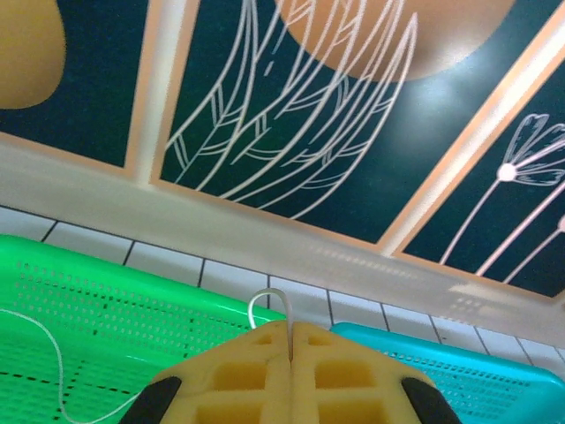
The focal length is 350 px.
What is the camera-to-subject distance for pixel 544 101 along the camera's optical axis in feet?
1.23

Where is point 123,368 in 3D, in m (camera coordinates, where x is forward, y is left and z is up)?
(0.347, 0.158, -0.155)

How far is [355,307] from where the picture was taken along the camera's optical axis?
55.0cm

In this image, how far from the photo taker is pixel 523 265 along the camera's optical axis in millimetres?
534

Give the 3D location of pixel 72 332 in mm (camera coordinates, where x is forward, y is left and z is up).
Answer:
(341, 205, -117)

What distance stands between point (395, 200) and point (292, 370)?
0.41 meters

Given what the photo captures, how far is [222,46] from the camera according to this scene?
0.33m

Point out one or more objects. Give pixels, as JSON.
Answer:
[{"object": "white cable", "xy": [287, 306]}]

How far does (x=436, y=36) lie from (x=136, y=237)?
42.8 centimetres

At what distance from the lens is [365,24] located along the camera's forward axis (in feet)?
1.06

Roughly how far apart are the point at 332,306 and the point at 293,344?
476 millimetres

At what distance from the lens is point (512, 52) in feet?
1.12

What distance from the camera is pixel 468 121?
0.39 meters

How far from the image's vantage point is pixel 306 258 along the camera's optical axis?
0.51 meters

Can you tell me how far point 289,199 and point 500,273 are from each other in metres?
0.37

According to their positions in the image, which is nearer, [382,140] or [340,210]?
[382,140]

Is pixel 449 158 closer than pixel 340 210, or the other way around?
pixel 449 158

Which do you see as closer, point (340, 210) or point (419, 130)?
point (419, 130)
